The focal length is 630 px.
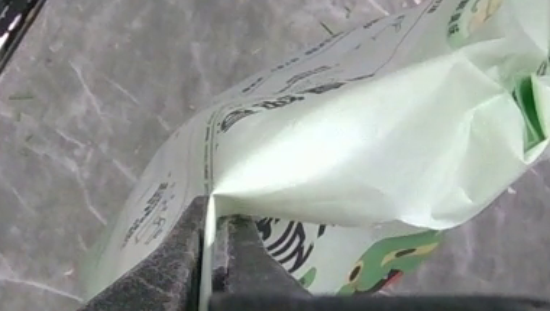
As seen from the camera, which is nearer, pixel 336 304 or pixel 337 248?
pixel 336 304

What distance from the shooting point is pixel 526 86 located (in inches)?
5.67

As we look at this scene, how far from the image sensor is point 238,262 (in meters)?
0.103

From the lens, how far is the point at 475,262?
0.412 m

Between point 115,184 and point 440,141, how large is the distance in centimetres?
26.1

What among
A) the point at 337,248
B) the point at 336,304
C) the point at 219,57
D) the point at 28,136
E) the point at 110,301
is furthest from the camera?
the point at 219,57

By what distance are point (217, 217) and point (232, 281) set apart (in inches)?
1.30

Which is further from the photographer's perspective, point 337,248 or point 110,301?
point 337,248

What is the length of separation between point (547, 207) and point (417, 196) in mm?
336

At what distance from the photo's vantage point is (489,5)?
0.152 meters

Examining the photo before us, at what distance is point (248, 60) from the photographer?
1.302 feet

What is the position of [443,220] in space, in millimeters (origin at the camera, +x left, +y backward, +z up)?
(-36, -138, -14)

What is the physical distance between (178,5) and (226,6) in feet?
0.100

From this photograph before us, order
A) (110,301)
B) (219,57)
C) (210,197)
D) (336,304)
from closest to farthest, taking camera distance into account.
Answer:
1. (336,304)
2. (110,301)
3. (210,197)
4. (219,57)

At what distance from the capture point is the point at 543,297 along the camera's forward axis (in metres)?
0.421

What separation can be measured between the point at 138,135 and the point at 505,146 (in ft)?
0.876

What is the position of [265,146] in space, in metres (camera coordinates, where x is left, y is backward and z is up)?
(0.002, -0.126, 0.002)

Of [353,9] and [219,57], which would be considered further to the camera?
[353,9]

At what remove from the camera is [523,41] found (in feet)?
0.472

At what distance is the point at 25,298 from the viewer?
0.340m

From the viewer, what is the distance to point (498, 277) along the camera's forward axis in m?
0.415

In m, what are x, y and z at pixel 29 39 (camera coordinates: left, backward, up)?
(0.146, -0.365, 0.069)
